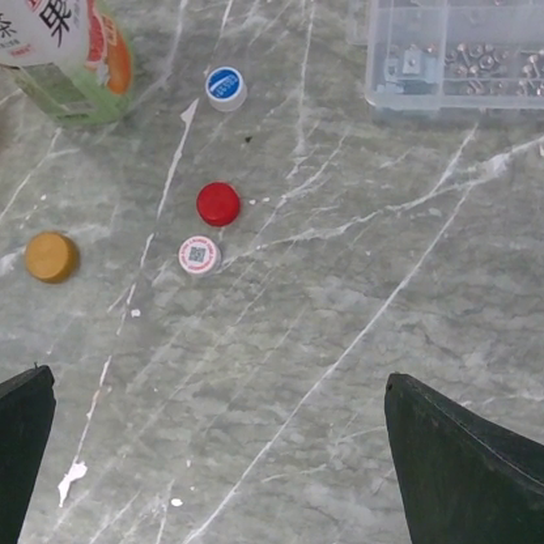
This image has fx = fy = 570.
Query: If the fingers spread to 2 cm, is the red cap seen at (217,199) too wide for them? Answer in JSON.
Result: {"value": true}
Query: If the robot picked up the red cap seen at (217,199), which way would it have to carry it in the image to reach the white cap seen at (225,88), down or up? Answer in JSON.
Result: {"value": "up"}
